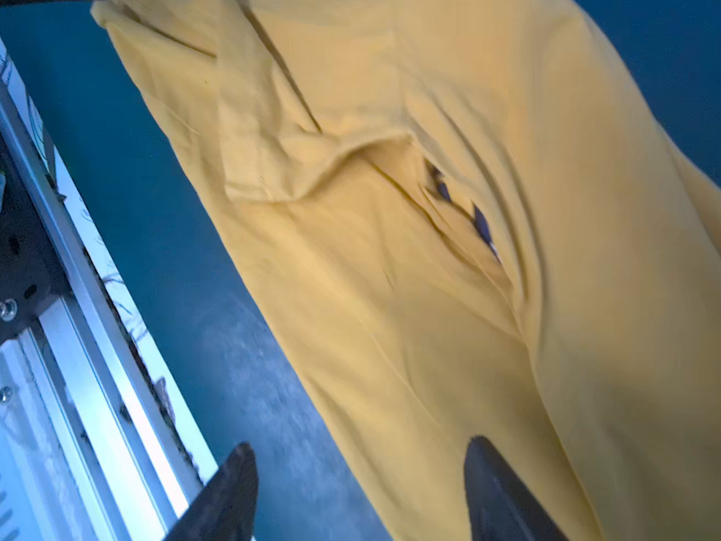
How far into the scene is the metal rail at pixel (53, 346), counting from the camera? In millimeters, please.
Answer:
232 mm
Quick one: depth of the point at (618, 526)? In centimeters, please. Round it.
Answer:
16 cm
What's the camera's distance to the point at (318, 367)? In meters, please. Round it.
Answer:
0.19 m
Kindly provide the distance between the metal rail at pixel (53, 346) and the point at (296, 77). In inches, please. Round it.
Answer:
9 in
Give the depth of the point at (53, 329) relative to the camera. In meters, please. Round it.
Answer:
0.23 m
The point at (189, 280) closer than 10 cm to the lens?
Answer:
No
